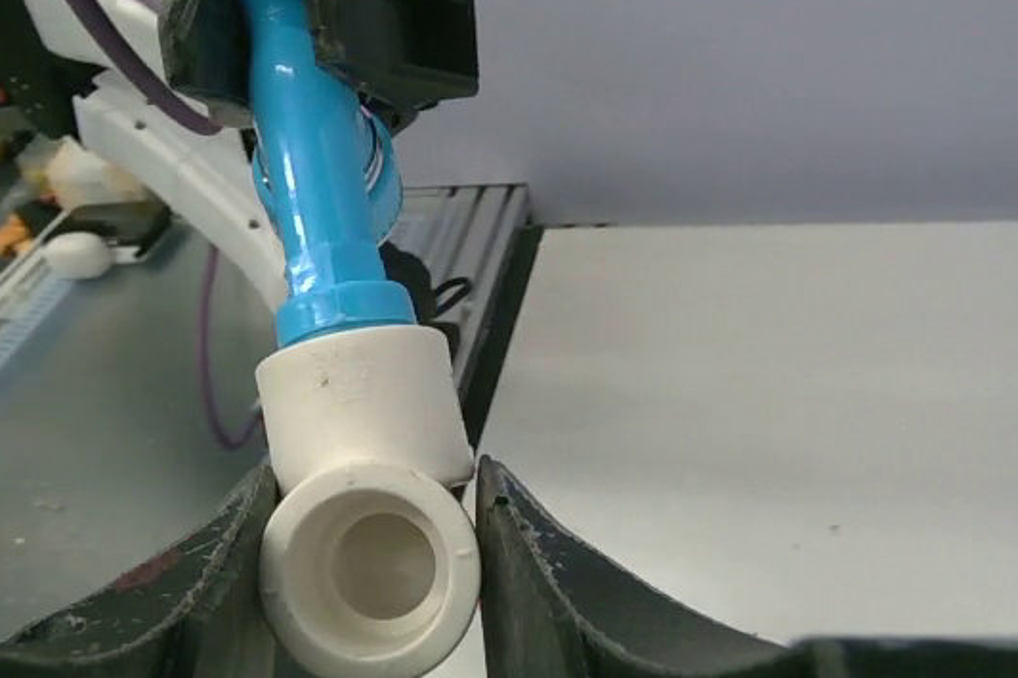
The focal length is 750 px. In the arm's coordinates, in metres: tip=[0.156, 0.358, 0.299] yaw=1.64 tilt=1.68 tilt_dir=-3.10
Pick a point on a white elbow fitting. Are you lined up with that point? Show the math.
White elbow fitting: pixel (365, 489)
Where the gripper would land, going straight down: (388, 480)
Error right in the image ≈ 0.003 m
Error up in the image ≈ -0.020 m
Image right, in the arm's axes = (cos(yaw), sin(yaw)) = (cos(1.64), sin(1.64)) = (-0.069, 0.998)
Image up, in the arm's axes = (-sin(yaw), cos(yaw)) = (-0.998, -0.069)
Move = error right × image right + error up × image up = 0.003 × (-0.069, 0.998) + (-0.020) × (-0.998, -0.069) = (0.020, 0.004) m
New position = tip + move = (0.156, 0.358) + (0.020, 0.004) = (0.176, 0.362) m
Distance to move = √(0.020² + 0.004²) = 0.02040 m
Lined up (within 0.02 m)? 0.02040 ≥ 0.02, so no
